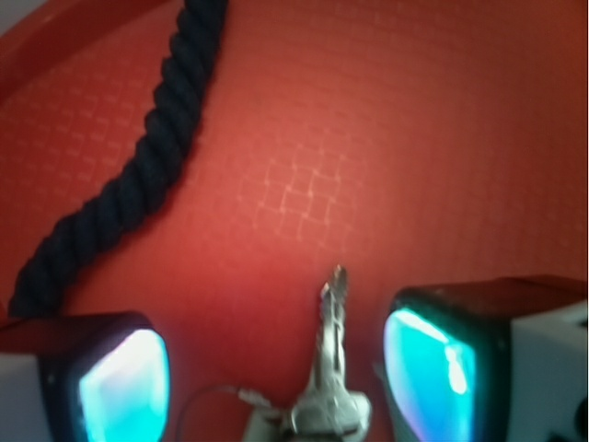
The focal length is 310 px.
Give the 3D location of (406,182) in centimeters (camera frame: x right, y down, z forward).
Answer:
(4.8, -1.6, 11.3)

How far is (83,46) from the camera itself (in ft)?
0.382

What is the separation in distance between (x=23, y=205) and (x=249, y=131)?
0.307 ft

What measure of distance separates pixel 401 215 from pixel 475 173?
1.37 inches

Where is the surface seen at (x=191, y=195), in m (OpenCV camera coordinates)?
(-0.033, -0.011, 0.112)

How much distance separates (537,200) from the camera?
113 millimetres

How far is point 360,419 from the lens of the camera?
0.331ft

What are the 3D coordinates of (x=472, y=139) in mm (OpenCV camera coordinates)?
(76, -34, 115)

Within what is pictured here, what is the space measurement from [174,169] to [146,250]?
0.102ft

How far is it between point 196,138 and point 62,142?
54 mm

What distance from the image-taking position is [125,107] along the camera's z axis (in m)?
0.115

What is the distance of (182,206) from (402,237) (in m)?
0.082

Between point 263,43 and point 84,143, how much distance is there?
0.080m

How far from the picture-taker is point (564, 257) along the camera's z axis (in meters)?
0.111

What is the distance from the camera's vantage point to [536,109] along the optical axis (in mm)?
117

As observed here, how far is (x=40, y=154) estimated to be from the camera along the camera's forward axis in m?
0.113

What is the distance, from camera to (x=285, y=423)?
99 millimetres

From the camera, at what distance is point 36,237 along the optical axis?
11.1cm
